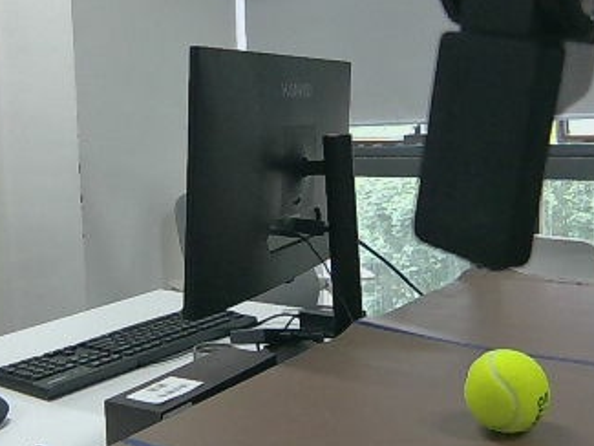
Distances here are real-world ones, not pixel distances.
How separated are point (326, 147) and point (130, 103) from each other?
4.641 feet

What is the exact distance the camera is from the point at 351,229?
1.171 meters

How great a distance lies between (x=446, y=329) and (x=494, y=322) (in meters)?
0.065

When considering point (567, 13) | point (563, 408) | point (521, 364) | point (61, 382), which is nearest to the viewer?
point (567, 13)

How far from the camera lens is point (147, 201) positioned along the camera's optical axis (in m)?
2.534

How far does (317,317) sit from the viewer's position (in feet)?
4.444

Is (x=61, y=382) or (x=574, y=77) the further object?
(x=61, y=382)

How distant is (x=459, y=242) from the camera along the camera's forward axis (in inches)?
5.92

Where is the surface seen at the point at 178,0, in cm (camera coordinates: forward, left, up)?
(262.3, 37.4, 70.2)

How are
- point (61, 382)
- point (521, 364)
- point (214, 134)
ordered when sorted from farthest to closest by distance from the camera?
point (61, 382)
point (214, 134)
point (521, 364)

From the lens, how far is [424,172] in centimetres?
15.1

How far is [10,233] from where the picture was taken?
243.4cm

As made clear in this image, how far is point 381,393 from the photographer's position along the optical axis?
819 mm

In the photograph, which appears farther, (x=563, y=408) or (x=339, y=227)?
(x=339, y=227)

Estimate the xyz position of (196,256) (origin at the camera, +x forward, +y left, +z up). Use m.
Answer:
(0.971, 0.115, -0.039)

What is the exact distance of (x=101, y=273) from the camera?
2.382 metres

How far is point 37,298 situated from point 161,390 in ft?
5.191

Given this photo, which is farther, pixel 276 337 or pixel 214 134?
pixel 276 337

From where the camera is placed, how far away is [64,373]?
1.176 metres

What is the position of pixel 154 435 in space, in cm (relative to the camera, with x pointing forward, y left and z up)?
(72.7, 12.1, -18.0)

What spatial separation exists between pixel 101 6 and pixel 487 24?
7.639 ft

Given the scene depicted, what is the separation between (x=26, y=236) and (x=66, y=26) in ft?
2.023

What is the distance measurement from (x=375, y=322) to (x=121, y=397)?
0.326m
